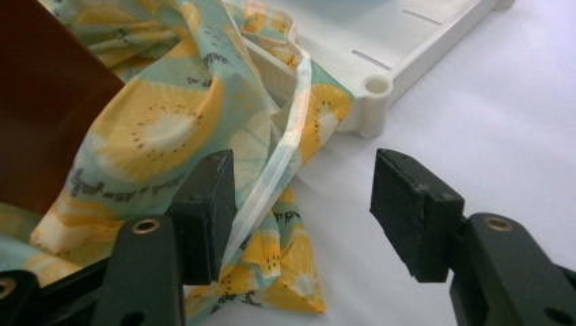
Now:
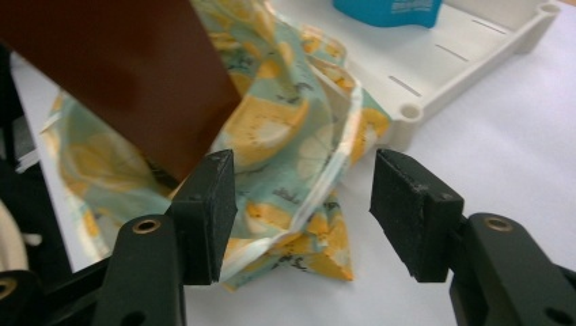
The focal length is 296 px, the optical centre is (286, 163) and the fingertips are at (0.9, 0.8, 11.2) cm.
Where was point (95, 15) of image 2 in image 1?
out of view
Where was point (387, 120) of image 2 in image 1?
[349, 98]
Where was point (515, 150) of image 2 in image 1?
[509, 120]
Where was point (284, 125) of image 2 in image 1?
[188, 116]
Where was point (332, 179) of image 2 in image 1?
[274, 184]
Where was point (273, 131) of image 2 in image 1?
[172, 126]
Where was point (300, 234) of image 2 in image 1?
[234, 267]
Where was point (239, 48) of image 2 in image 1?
[172, 36]
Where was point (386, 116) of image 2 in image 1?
[347, 93]
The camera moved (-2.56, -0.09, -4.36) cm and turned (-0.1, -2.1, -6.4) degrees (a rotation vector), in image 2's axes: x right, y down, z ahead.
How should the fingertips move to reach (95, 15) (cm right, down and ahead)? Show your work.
In image 1: out of view, so can't triangulate
Estimated depth: about 8.8 cm
Right of the camera = (x - centre x) * depth / focal length = (95 - 286) * 8.8 / 296 = -5.7 cm
Down from the camera = (y - centre y) * depth / focal length = (15 - 163) * 8.8 / 296 = -4.4 cm
From the fingertips = (right, down, depth) - fingertips = (-5.7, -4.4, 8.8) - (0.9, 0.8, 11.2) = (-6.6, -5.2, -2.4) cm
Between the fingers? no
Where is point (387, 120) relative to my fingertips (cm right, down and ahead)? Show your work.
In image 1: (349, 98)
Lens distortion: small
Without the rotation = (349, 98) rotated by (0.1, 2.1, 6.4) degrees = (367, 105)
Shift in x = 367 - 387 = -20 px
Pixels from centre = 367 - 286 = 81 px
Depth = (focal length * move right - pixels from centre * move ahead) / shift = (296 * (-2.56) - 81 * (-4.36)) / (-20) = (-757.76 - (-353.16)) / (-20) = -404.6 / (-20) = 20.2 cm
Right of the camera = (x - centre x) * depth / focal length = (387 - 286) * 20.2 / 296 = 6.9 cm
Down from the camera = (y - centre y) * depth / focal length = (120 - 163) * 20.2 / 296 = -2.9 cm
From the fingertips = (right, down, depth) - fingertips = (6.9, -2.9, 20.2) - (0.9, 0.8, 11.2) = (6.0, -3.7, 9.0) cm
Between the fingers? no
